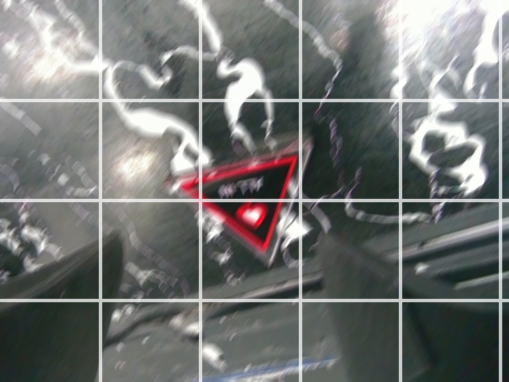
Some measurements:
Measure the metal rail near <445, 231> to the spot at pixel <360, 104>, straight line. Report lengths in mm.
~81 mm
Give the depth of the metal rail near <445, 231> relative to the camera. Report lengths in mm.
Its depth is about 174 mm.
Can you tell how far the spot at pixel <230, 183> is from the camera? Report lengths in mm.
I'd estimate 160 mm.
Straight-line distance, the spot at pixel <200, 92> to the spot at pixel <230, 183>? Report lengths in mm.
Just about 43 mm.
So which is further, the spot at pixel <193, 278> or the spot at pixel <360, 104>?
The farther one is the spot at pixel <193, 278>.
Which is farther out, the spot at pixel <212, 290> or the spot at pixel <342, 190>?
Farther: the spot at pixel <212, 290>
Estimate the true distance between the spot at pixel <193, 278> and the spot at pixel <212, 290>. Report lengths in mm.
It's about 15 mm.
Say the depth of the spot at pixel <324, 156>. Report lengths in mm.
It's roughly 156 mm from the lens.
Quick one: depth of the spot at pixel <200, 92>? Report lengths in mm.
145 mm.
